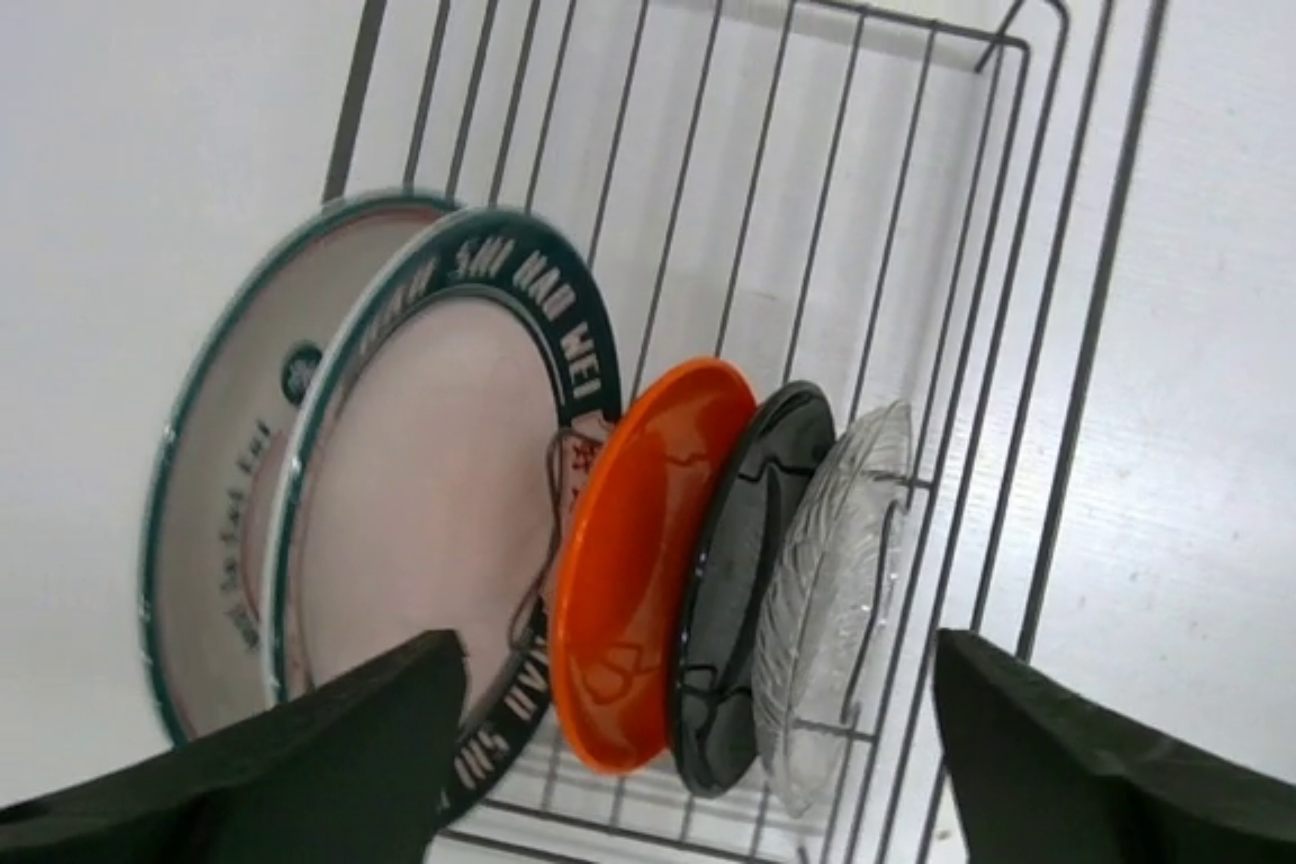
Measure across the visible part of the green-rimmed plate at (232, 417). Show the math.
Real size ≈ 13.8 cm
Edges: (159, 713), (356, 195)
Apparent size = √((356 − 159)² + (713 − 195)²) = 554 px
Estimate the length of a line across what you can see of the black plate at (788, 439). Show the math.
Real size ≈ 13.5 cm
Edges: (690, 790), (793, 382)
Apparent size = √((793 − 690)² + (790 − 382)²) = 421 px
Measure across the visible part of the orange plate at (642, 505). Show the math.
Real size ≈ 13.2 cm
Edges: (585, 763), (691, 360)
Apparent size = √((691 − 585)² + (763 − 360)²) = 417 px
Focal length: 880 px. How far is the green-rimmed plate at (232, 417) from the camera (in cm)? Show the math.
Distance = focal length × real size / apparent size = 880 × 13.8 / 554 = 21.9 cm
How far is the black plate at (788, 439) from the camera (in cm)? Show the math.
Distance = focal length × real size / apparent size = 880 × 13.5 / 421 = 28.2 cm
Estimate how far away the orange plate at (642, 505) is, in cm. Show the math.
Distance = focal length × real size / apparent size = 880 × 13.2 / 417 = 27.9 cm
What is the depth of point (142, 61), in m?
0.387
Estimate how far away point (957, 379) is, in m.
0.389
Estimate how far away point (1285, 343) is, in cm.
39.2
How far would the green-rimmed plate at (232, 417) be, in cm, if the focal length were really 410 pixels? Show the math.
Distance = focal length × real size / apparent size = 410 × 13.8 / 554 = 10.2 cm
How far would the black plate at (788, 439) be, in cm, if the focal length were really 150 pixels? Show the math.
Distance = focal length × real size / apparent size = 150 × 13.5 / 421 = 4.8 cm
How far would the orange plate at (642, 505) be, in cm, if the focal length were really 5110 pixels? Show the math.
Distance = focal length × real size / apparent size = 5110 × 13.2 / 417 = 161.8 cm
